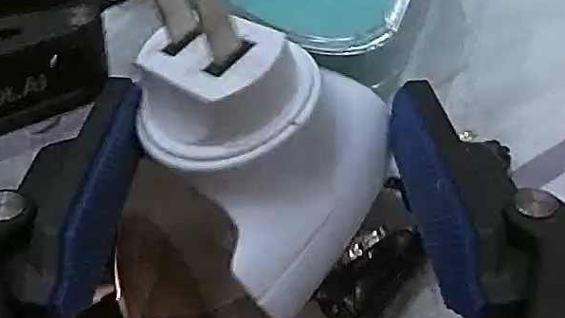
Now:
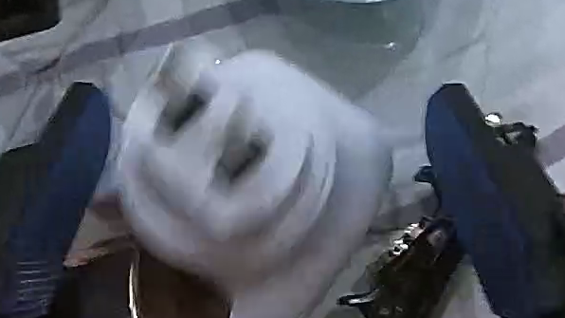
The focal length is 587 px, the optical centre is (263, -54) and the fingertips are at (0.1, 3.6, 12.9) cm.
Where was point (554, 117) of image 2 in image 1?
[540, 140]
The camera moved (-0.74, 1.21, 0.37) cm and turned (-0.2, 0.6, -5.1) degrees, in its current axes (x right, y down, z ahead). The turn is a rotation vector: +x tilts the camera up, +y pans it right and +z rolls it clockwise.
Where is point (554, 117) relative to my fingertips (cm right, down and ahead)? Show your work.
Same point in image 1: (540, 140)
Lens distortion: too large to triangulate
Depth ≈ 12.0 cm
Right of the camera ≈ 6.7 cm
Down from the camera ≈ 3.9 cm
Offset = (right, down, depth) - fingertips = (6.7, 3.9, 12.0) - (0.1, 3.6, 12.9) = (6.6, 0.3, -0.9) cm
Between the fingers? no
